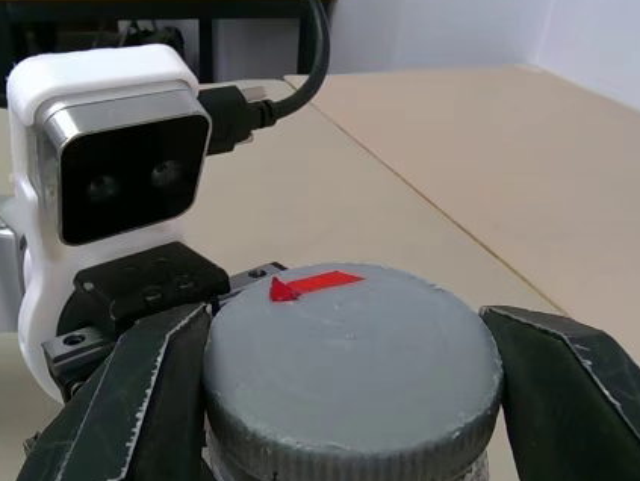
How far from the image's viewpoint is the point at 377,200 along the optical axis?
477mm

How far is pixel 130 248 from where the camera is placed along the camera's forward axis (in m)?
0.179

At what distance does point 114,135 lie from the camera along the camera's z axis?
14.1 cm

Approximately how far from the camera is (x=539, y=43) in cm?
83.4

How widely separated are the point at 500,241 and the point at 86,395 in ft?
1.303

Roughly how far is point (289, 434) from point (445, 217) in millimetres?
397

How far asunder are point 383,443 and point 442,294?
3.6 centimetres

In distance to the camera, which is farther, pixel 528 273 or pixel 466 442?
pixel 528 273

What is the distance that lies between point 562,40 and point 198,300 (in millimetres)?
774

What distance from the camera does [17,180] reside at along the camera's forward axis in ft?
0.521

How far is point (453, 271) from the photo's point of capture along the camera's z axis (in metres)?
0.397

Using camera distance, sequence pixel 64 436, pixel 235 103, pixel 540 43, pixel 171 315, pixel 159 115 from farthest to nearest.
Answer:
pixel 540 43 > pixel 235 103 > pixel 159 115 > pixel 171 315 > pixel 64 436

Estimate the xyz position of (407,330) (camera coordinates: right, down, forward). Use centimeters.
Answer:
(1.4, 1.5, 9.7)

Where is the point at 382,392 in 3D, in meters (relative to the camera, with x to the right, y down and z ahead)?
(0.009, 0.022, 0.085)

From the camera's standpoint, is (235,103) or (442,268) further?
(442,268)

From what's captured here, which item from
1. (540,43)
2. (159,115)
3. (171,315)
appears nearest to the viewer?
(171,315)

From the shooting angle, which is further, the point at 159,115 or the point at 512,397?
the point at 159,115

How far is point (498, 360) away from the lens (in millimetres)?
92

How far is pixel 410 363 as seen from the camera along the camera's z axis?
3.54 inches

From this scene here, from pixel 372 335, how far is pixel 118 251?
0.106m

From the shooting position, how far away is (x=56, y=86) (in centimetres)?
14.0

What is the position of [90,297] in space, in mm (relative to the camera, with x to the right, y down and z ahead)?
(-64, 16, 165)

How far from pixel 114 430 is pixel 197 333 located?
0.030 meters
